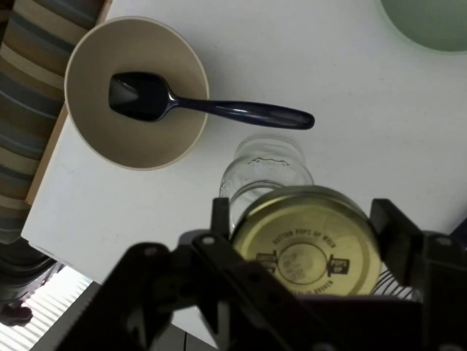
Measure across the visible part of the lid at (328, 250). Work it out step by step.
Actual size ≈ 6.1 cm
Edges: (256, 200), (375, 283)
Size in the image = √((375 − 256)² + (283 − 200)²) = 145 px
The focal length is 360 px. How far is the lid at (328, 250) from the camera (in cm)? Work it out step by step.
Distance = focal length × actual size / size in the image = 360 × 6.1 / 145 = 15.1 cm
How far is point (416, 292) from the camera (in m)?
0.11
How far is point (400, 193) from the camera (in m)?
0.42
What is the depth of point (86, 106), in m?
0.38
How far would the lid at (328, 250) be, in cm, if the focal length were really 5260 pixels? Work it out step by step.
Distance = focal length × actual size / size in the image = 5260 × 6.1 / 145 = 221.3 cm
